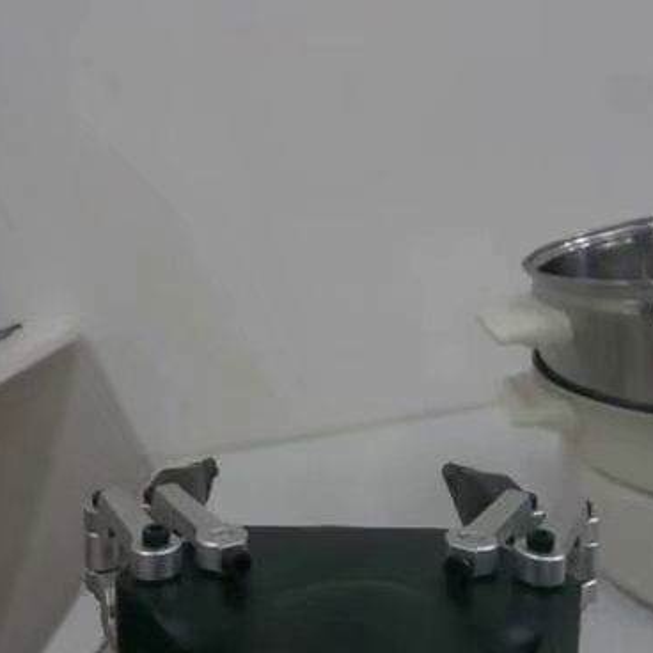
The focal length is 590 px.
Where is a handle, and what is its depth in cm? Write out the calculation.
Position in the image: (526, 323)
Endpoints: (481, 322), (568, 322)
Size in the image = 568 - 481 = 87 px
Physical size ≈ 5.8 cm
Distance from the camera = focal length × physical size / size in the image = 590 × 5.8 / 87 = 39.3 cm
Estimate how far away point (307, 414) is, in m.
0.755
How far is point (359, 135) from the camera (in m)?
0.669
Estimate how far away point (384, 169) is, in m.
0.677
